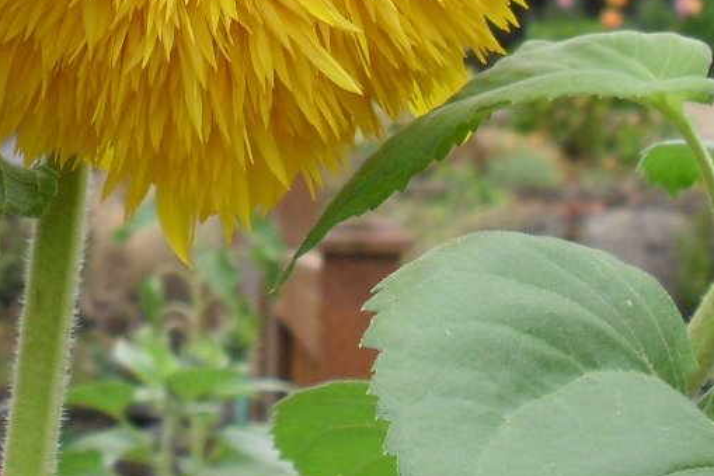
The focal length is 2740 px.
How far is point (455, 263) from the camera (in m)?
0.48
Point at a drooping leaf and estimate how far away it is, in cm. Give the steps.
Pixel: (528, 83)
Edge pixels: (284, 273), (700, 42)
Size in pixels = √((700 - 284)² + (273 - 42)²) = 476 px
Actual size ≈ 9.1 cm
Depth = focal length × actual size / size in pixels = 2740 × 9.1 / 476 = 52.4 cm
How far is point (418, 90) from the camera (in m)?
0.51
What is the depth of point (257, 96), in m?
0.49
